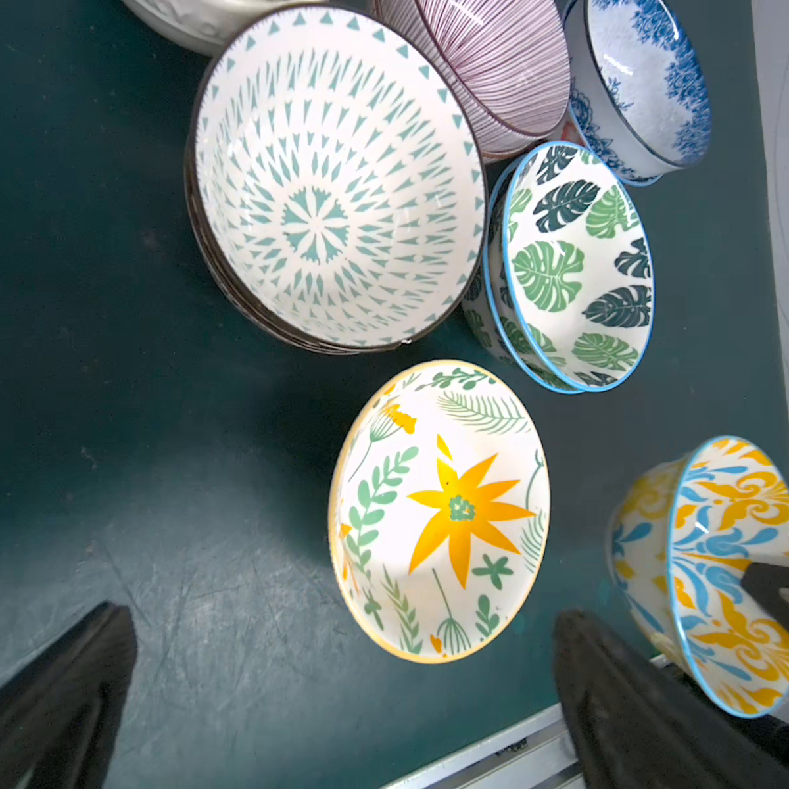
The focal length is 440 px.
end effector tip to the flower bowl at (440, 497) distance	14.5cm
the blue-and-white bowl at (642, 96) depth estimate	28.8cm
Image vertical correction to aim the fingers at the blue-and-white bowl at (642, 96)	Up
L/R of the blue-and-white bowl at (642, 96) w.r.t. gripper	Right
